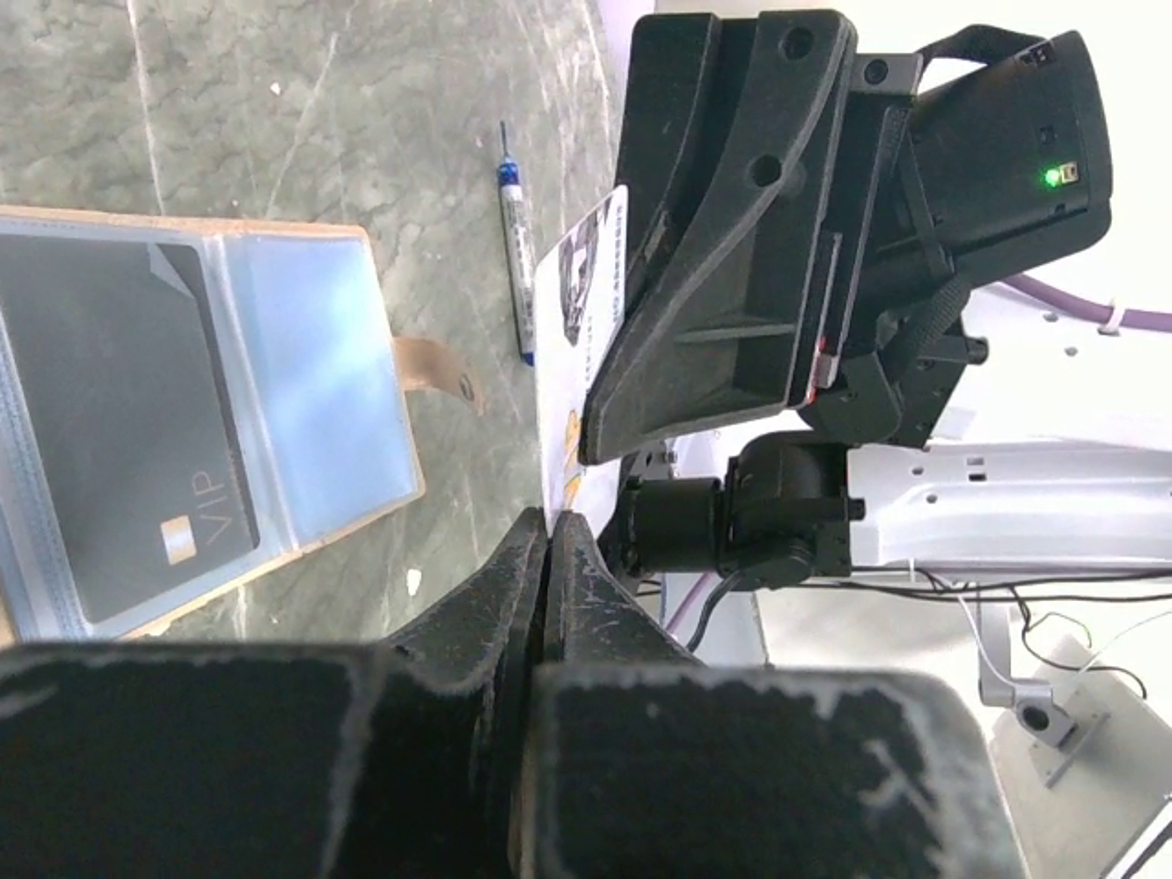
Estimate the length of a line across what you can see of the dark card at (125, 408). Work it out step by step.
True size ≈ 8.5 cm
Edges: (91, 240), (163, 590)
Size in the image = √((163 - 91)² + (590 - 240)²) = 357 px
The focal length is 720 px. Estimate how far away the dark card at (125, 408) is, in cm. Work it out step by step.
Distance = focal length · true size / size in the image = 720 · 8.5 / 357 = 17.1 cm
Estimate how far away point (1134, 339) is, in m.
0.29
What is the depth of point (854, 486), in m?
0.40
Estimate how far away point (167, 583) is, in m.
0.18
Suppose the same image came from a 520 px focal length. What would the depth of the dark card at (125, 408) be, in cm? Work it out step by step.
Distance = focal length · true size / size in the image = 520 · 8.5 / 357 = 12.4 cm
